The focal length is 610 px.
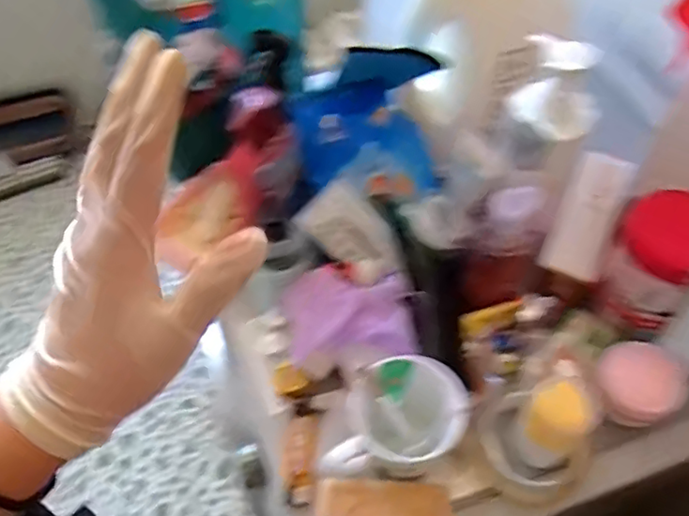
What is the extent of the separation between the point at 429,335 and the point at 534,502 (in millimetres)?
160

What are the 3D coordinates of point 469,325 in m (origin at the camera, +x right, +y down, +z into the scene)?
(0.113, 0.060, 0.548)

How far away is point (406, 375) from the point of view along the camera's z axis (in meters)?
0.482

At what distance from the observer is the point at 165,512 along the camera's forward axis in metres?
1.282

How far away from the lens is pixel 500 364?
1.902ft

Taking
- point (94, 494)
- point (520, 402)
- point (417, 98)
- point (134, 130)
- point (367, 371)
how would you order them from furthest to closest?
1. point (94, 494)
2. point (417, 98)
3. point (520, 402)
4. point (367, 371)
5. point (134, 130)

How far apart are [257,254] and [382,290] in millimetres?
303

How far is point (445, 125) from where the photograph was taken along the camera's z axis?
638mm

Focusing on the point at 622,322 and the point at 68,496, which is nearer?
the point at 622,322

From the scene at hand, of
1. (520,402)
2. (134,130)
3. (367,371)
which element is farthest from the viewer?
(520,402)

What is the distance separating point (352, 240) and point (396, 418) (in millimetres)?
168

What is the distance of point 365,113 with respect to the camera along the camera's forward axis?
1.940 feet

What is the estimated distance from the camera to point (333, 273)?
0.548 metres

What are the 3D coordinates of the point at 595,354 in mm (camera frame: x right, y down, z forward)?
(223, 85, 542)

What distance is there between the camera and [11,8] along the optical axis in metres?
1.713

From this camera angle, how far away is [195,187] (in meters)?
0.657

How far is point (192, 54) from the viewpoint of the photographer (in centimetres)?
59.5

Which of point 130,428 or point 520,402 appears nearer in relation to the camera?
point 520,402

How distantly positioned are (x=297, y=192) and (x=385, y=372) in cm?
20.9

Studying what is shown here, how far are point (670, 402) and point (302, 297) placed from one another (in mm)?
318

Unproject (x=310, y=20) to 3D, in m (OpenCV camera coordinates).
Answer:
(-0.100, -0.695, 1.781)

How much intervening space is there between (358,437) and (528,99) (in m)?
0.306

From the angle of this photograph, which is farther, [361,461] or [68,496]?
[68,496]
